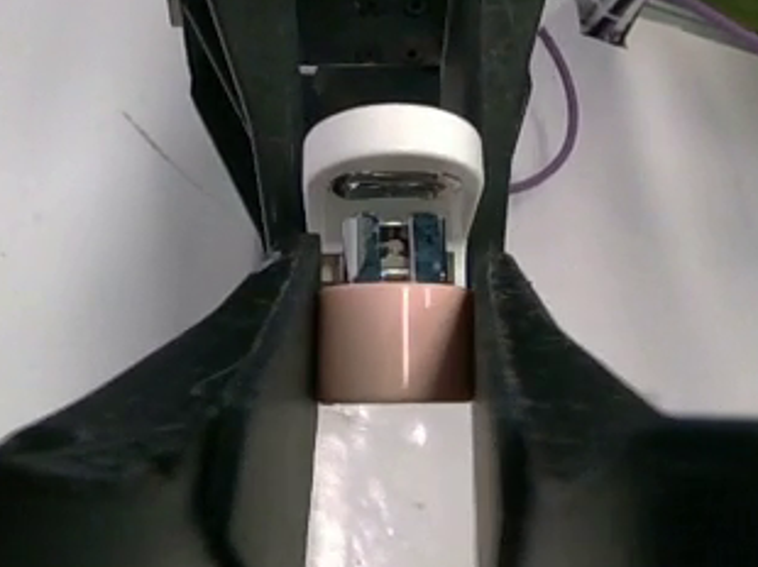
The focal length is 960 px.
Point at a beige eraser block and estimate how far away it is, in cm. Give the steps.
Location: (392, 338)
Opposite edges: (394, 284), (394, 402)
Span in the image = 402 - 284 = 118 px
Actual span ~ 1.5 cm
Depth = focal length * actual span / span in the image = 960 * 1.5 / 118 = 12.2 cm
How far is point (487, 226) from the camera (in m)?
0.18
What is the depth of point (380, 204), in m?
0.14
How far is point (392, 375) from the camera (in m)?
0.12
